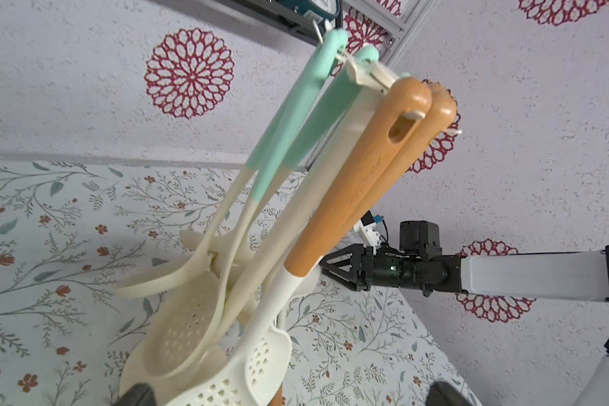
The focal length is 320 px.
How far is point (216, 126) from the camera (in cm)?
69.8
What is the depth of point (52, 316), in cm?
38.1
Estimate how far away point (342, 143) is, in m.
0.196
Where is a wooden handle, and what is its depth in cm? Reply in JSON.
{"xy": [441, 115], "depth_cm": 16.4}
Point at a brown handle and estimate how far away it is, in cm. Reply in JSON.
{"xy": [390, 127], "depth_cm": 15.5}
